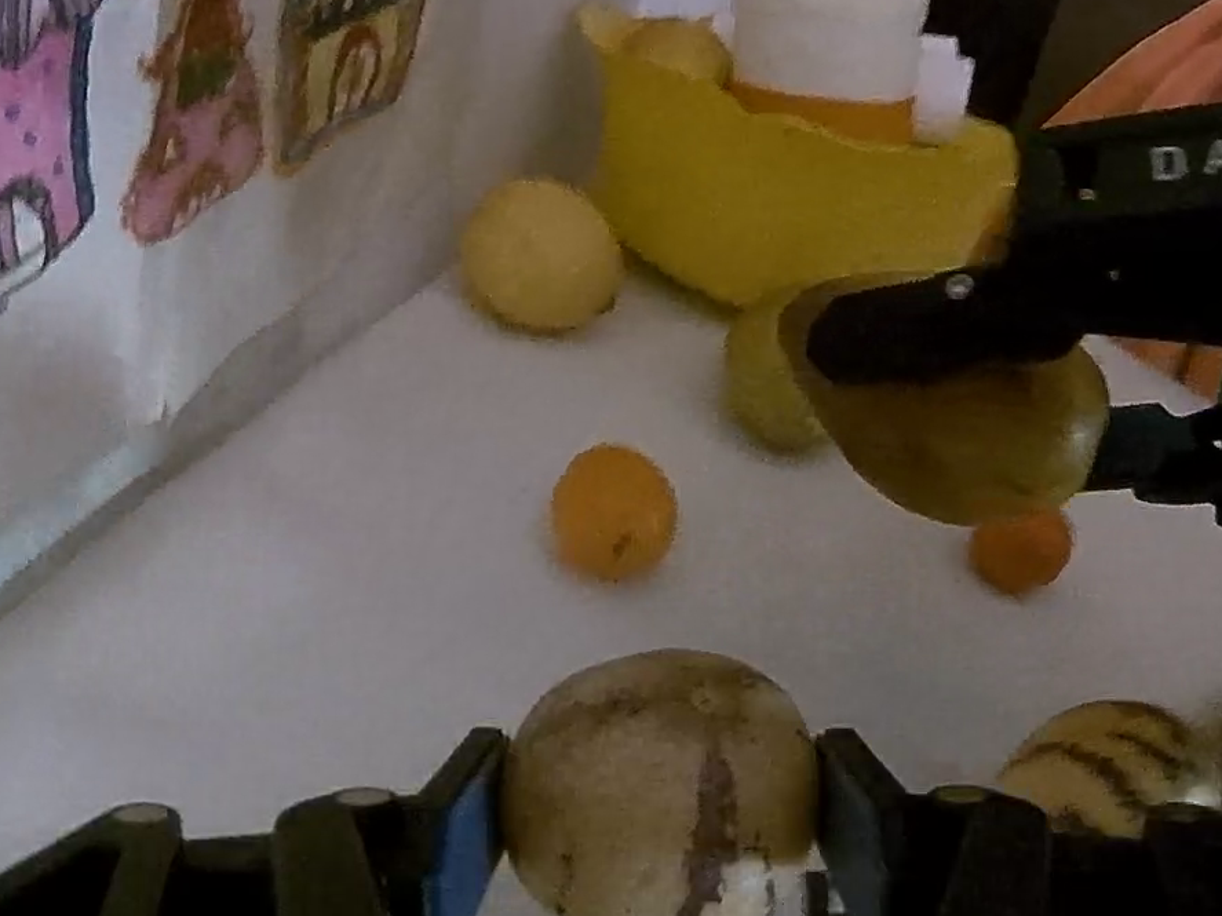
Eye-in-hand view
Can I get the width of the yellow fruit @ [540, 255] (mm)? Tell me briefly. roughly 59 millimetres
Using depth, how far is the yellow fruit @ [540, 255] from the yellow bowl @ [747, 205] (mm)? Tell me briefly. Somewhere around 84 millimetres.
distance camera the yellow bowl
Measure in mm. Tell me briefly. Depth: 378 millimetres.
